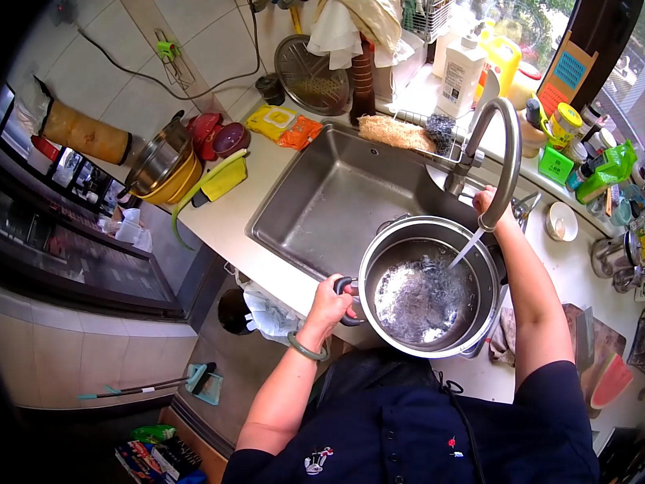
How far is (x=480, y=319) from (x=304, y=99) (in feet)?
2.600

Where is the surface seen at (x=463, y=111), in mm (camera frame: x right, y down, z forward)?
(362, -347, 512)

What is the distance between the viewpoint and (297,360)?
0.354m

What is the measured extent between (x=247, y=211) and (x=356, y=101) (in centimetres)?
42.0

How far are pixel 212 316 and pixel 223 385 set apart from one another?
1.479 ft

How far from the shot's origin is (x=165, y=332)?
1154mm

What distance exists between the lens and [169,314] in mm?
1320

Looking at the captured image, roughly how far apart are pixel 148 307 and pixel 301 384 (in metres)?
1.365

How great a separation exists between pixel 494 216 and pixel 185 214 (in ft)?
2.780

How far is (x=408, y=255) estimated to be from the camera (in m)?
0.557

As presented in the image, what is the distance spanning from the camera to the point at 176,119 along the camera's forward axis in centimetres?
58.5

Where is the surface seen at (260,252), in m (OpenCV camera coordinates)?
(-0.165, 0.029, 0.646)

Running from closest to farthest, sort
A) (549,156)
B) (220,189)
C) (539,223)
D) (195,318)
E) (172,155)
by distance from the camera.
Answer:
1. (549,156)
2. (539,223)
3. (172,155)
4. (220,189)
5. (195,318)

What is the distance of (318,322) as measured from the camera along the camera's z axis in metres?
0.381

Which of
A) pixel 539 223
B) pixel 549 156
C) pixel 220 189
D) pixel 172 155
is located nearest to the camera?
pixel 549 156

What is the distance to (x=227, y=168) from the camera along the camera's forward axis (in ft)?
2.284

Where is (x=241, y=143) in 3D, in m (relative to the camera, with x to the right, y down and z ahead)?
(-0.261, -0.301, 0.705)

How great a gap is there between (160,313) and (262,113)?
50.53 inches

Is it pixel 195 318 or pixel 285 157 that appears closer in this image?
pixel 285 157

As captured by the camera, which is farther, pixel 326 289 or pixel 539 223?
pixel 539 223

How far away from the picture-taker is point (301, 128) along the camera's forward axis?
2.215 ft

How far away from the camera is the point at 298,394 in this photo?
333 millimetres

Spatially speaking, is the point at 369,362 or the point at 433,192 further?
the point at 433,192
